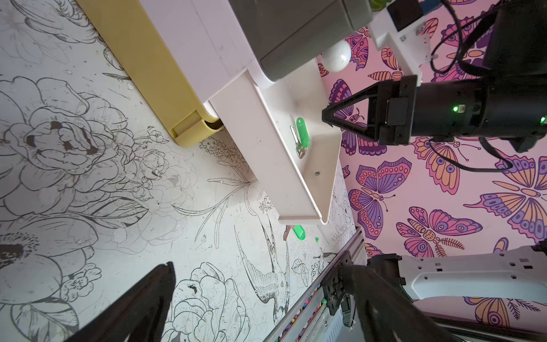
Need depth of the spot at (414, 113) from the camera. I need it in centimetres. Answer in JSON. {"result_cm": 20.6}
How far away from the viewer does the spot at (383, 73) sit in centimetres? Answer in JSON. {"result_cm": 66.7}
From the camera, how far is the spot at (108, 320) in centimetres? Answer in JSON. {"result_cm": 6.1}
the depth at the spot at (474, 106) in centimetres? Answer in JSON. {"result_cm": 18.4}
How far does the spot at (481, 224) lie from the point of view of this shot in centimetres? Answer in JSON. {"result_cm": 54.2}
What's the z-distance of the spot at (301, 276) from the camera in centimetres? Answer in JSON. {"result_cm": 37.1}
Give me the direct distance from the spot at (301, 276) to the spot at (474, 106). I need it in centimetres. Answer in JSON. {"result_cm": 33.9}
